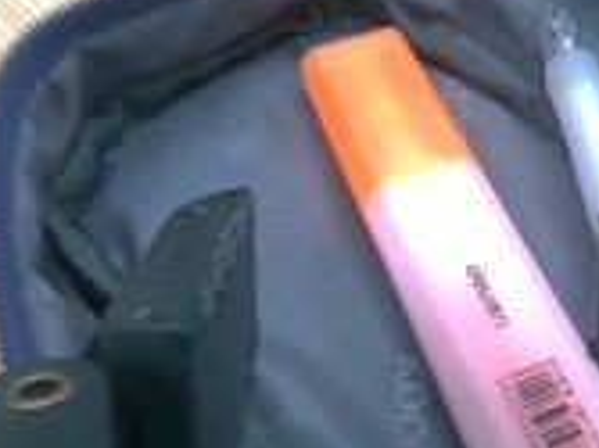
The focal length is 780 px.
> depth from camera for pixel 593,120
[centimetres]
Its depth is about 14.6 centimetres.
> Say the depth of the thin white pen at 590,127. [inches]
5.7 inches.
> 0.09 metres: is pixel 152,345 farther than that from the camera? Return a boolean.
false
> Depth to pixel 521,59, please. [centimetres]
Roughly 17.4 centimetres.
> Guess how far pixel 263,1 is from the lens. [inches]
Looks like 6.7 inches.
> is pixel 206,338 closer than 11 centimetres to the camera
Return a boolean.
true
